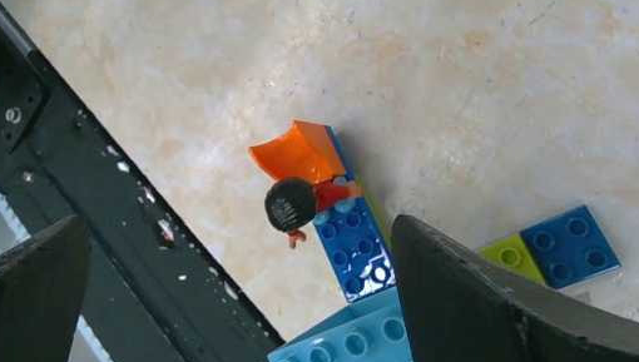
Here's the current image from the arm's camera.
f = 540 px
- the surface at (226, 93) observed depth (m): 0.358
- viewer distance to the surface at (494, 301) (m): 0.093
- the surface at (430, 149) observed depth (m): 0.308
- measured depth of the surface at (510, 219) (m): 0.294
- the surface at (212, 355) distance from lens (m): 0.365
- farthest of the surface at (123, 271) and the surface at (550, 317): surface at (123, 271)
